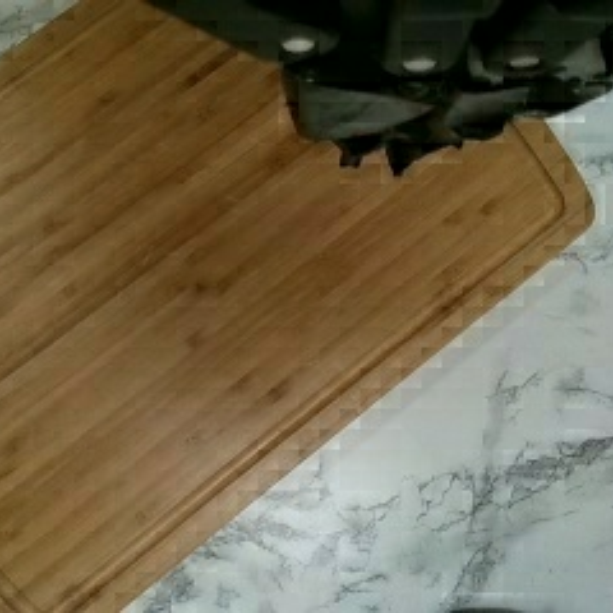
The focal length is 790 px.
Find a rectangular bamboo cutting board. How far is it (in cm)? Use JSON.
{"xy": [131, 317], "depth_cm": 44.0}
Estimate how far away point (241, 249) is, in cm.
44.5
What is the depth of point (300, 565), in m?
0.431
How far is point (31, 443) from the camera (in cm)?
43.0
